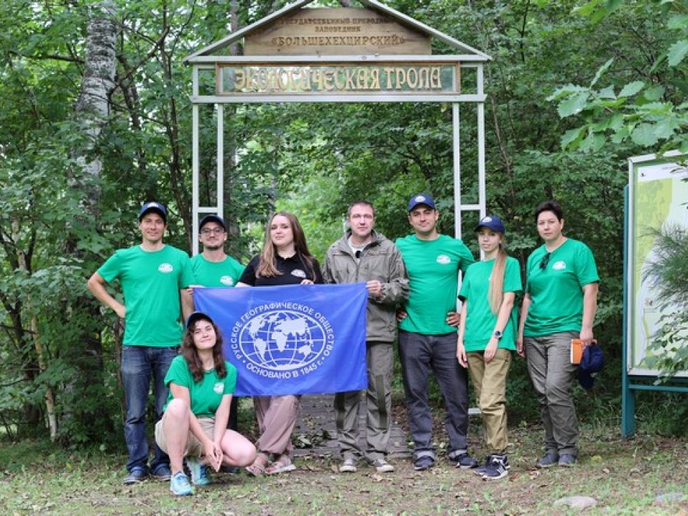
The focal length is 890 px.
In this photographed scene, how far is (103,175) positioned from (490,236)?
3985 millimetres

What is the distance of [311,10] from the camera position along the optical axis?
776cm

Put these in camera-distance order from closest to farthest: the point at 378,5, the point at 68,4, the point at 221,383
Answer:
the point at 221,383, the point at 378,5, the point at 68,4

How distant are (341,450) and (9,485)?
246cm

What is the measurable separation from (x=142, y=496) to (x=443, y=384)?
7.76 ft

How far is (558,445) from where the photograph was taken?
6.64m

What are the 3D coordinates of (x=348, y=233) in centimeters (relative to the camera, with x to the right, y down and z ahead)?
(3, -20, 700)

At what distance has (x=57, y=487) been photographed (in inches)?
252

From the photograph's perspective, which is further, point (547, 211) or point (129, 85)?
point (129, 85)

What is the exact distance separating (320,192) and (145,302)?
55.1ft

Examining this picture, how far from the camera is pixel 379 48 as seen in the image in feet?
25.4

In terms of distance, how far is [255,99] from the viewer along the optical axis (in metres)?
7.62

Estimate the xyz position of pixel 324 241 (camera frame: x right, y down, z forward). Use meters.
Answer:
(-0.50, -0.41, 22.81)

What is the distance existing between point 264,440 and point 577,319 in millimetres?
2490

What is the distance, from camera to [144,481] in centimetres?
644

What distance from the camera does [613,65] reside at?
9325 millimetres

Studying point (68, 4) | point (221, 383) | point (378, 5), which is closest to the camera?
point (221, 383)

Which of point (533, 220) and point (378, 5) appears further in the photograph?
point (533, 220)

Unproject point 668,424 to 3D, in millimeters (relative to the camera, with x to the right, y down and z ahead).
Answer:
(2729, 1398, 7432)

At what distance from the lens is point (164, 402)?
261 inches

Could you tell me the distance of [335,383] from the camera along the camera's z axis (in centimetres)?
667

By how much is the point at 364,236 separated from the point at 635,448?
9.02ft

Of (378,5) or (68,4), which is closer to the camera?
(378,5)
